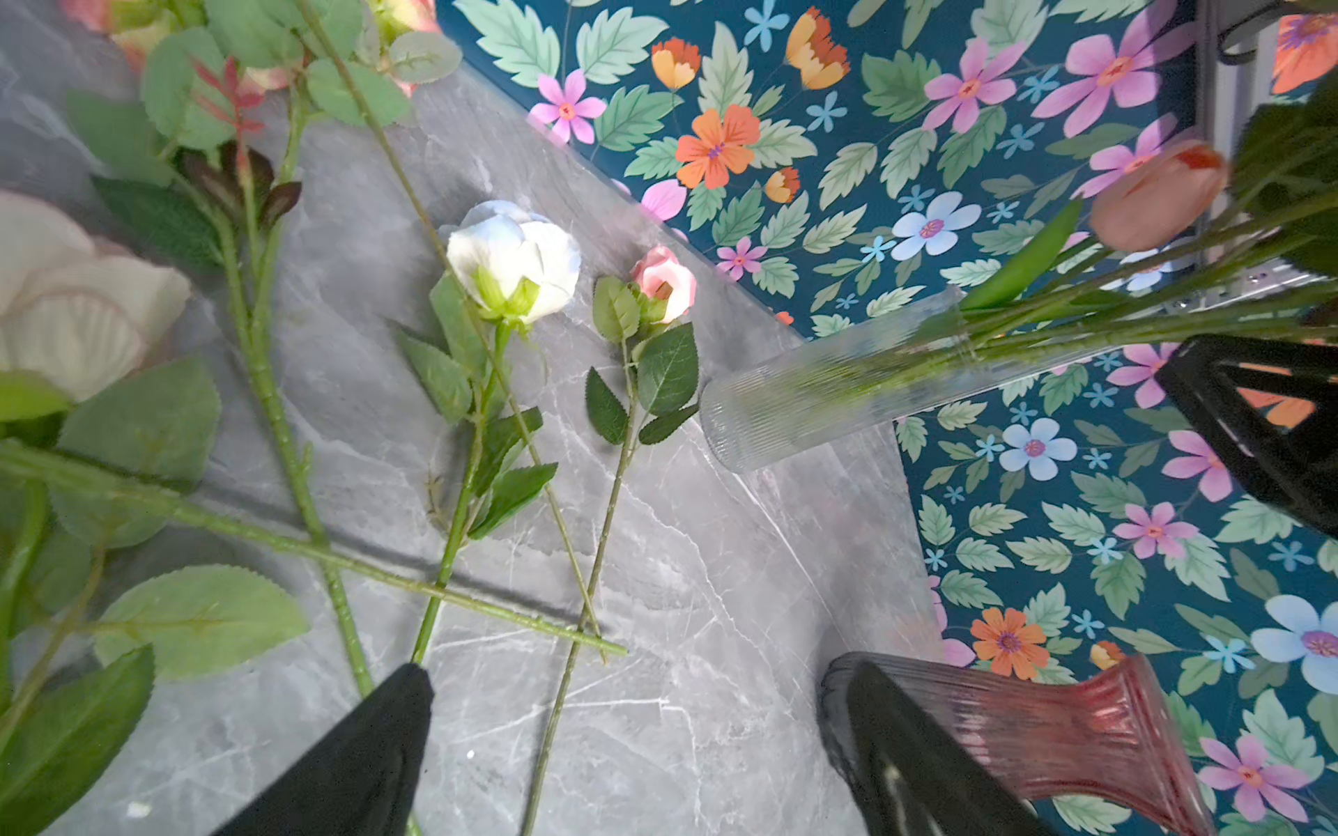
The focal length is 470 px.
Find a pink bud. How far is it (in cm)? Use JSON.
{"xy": [1154, 201], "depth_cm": 19.4}
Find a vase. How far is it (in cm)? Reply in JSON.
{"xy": [899, 364], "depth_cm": 32.3}
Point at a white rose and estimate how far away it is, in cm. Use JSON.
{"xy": [504, 239], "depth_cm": 24.8}
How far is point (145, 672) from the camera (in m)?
0.146
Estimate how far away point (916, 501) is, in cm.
81.3
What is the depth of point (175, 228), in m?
0.184
